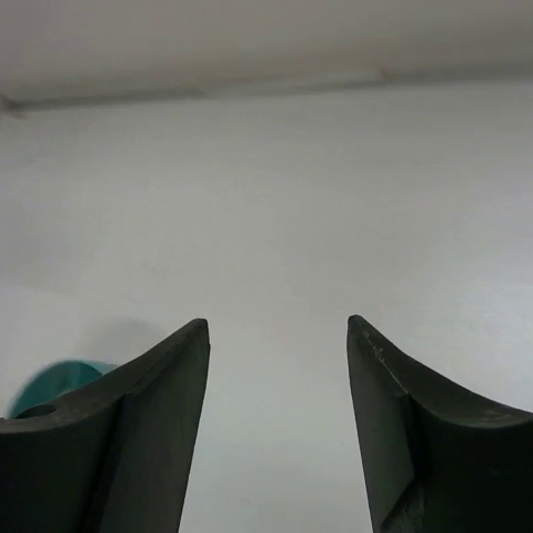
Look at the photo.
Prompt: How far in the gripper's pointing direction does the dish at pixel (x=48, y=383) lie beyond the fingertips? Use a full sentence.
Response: The forward offset of the dish at pixel (x=48, y=383) from the gripper's fingertips along the gripper's axis is 107 mm.

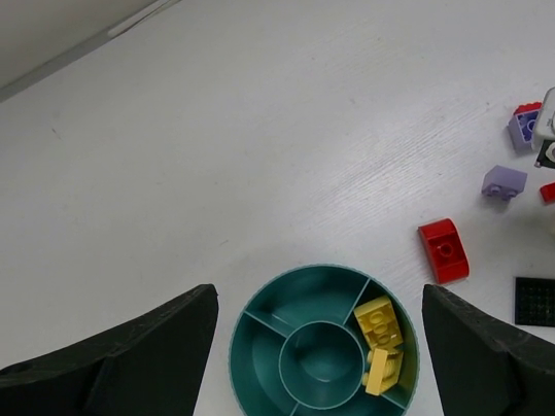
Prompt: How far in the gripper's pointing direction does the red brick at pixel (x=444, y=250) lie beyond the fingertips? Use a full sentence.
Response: The forward offset of the red brick at pixel (x=444, y=250) from the gripper's fingertips along the gripper's axis is 166 mm.

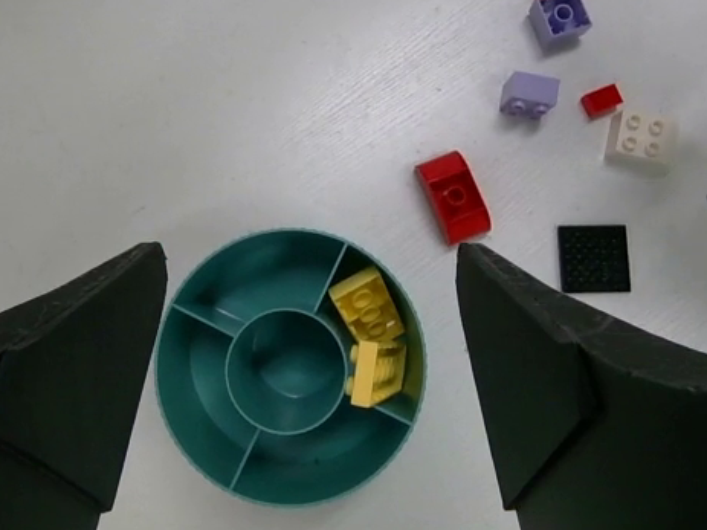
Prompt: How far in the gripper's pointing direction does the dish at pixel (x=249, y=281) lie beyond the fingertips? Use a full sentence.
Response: The forward offset of the dish at pixel (x=249, y=281) from the gripper's fingertips along the gripper's axis is 123 mm.

